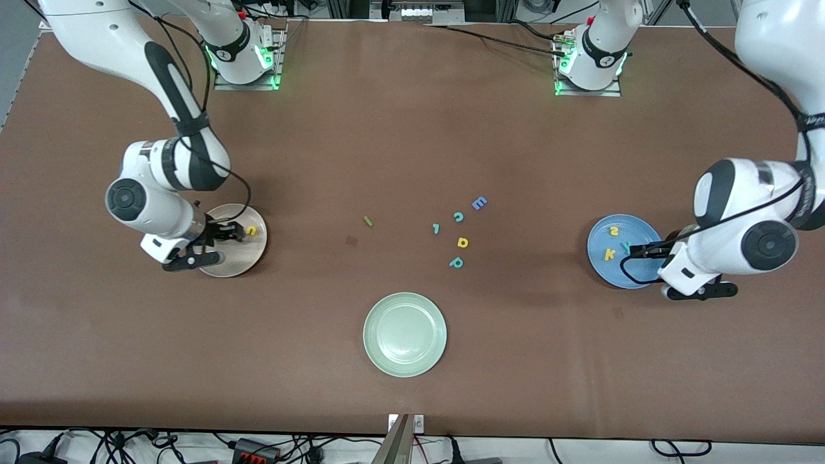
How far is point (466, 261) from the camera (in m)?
1.092
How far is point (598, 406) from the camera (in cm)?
96.6
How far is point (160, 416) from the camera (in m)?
0.968
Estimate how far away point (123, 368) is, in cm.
100.4
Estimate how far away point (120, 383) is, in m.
0.989
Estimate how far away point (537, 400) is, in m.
0.984
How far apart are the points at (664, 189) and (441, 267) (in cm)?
65.7
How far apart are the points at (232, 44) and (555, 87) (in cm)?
93.0
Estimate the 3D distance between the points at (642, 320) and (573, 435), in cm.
32.8
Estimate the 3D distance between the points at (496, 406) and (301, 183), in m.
0.762
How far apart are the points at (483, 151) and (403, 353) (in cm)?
59.7
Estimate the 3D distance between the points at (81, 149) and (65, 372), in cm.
61.5
